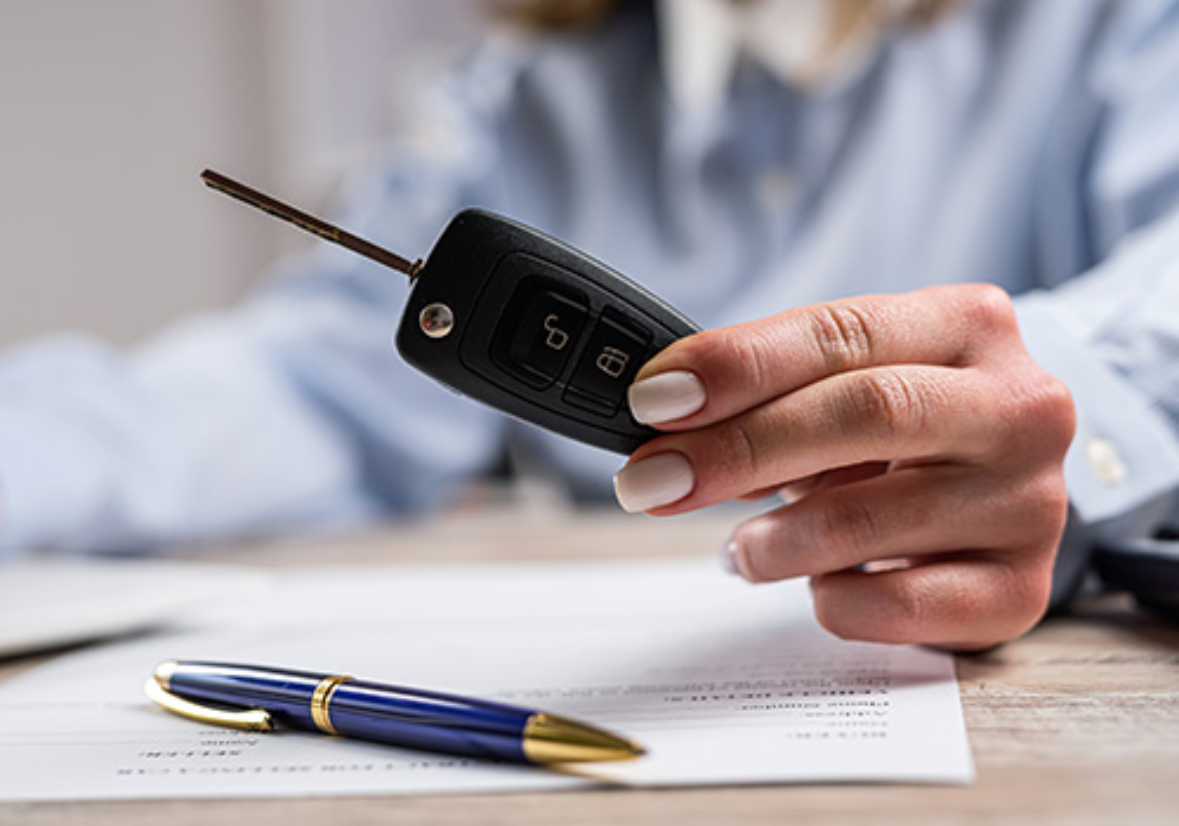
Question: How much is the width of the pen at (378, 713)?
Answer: around 1.2 cm

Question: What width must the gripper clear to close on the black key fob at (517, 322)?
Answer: around 4.3 cm

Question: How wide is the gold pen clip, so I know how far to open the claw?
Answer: around 0.4 cm

